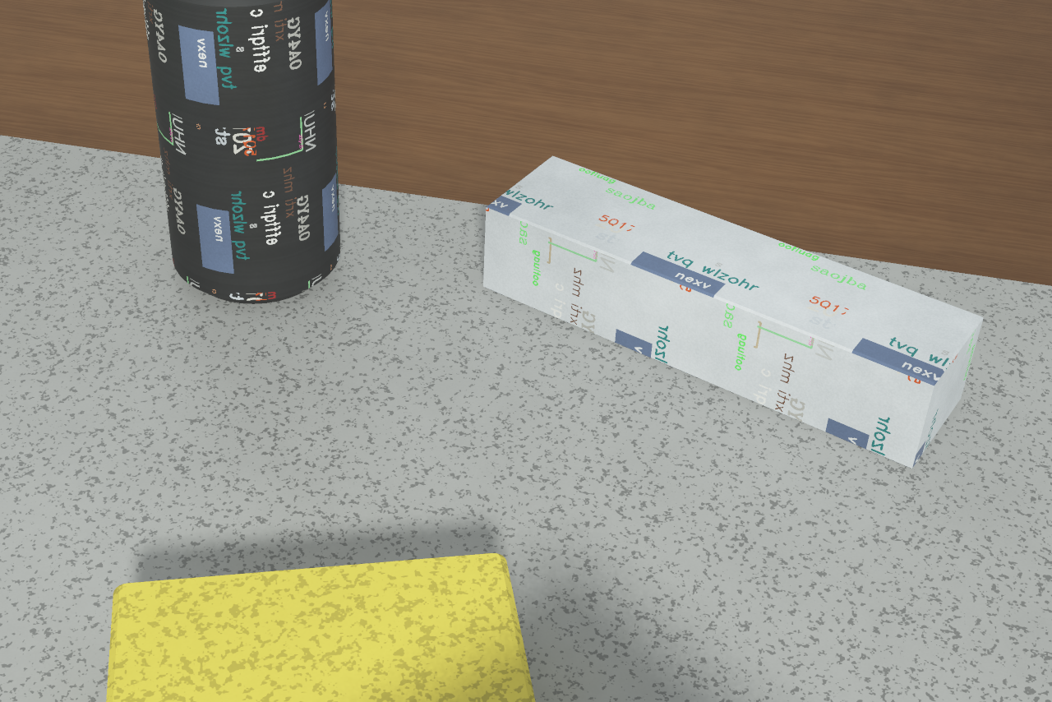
point (339, 108) vs point (871, 436) depth delta = 164.0 cm
camera depth of point (841, 365) = 53.9 cm
point (788, 380) distance from lens = 55.5 cm
the box at (732, 307) observed depth = 55.3 cm
the box at (732, 307) to point (750, 411) straight line = 4.1 cm
point (895, 459) camera depth = 54.6 cm
viewer distance to point (1, 455) = 53.0 cm
